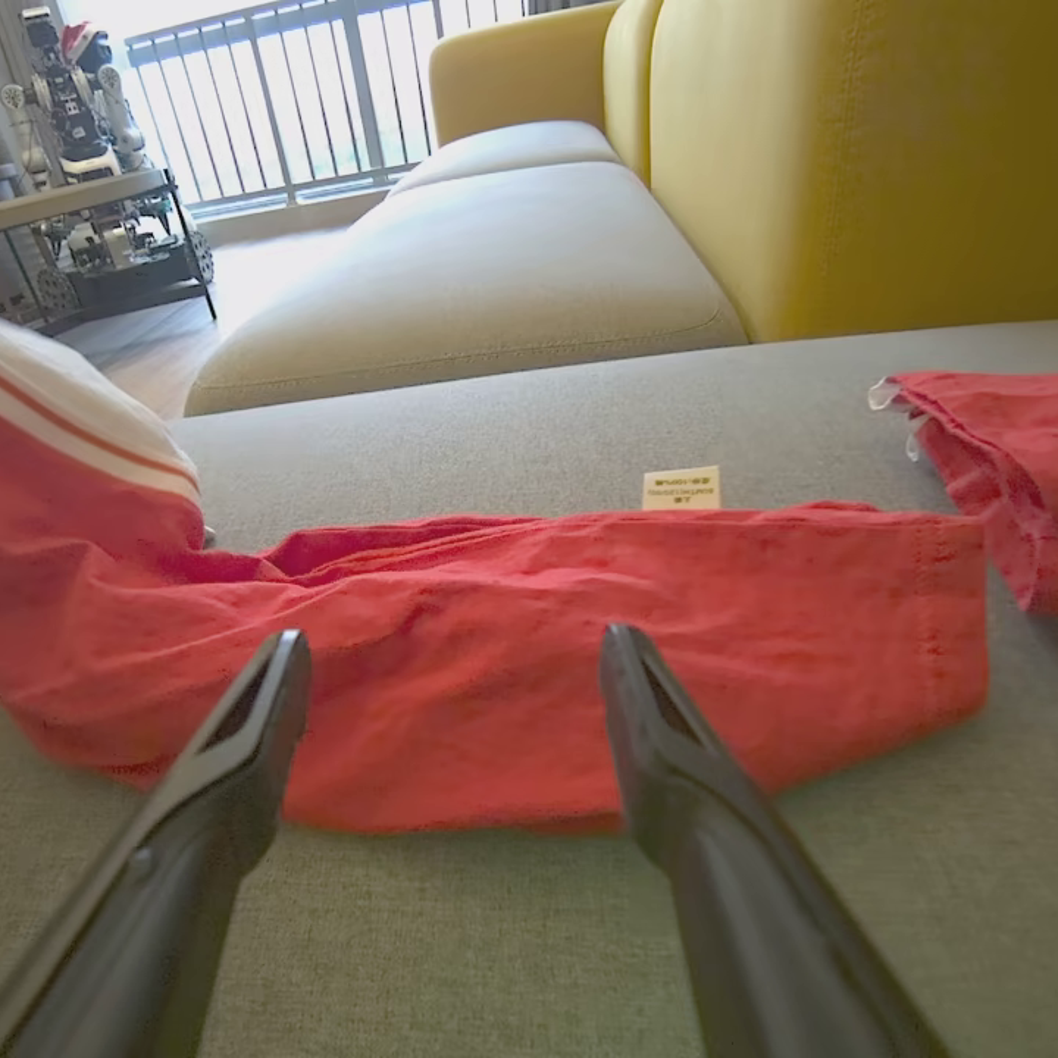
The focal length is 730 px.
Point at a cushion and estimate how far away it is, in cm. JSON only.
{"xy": [516, 269], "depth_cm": 77.1}
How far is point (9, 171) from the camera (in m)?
2.708
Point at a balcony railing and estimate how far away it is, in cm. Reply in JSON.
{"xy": [274, 90], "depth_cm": 355.3}
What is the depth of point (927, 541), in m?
0.205
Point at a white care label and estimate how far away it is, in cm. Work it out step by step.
Position in the image: (679, 490)
Opposite edges: (644, 487), (719, 487)
Span in pixels = 719 - 644 = 75 px
True span: about 2.6 cm
Distance = focal length * true span / span in pixels = 730 * 2.6 / 75 = 25.3 cm
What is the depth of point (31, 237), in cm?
275.0
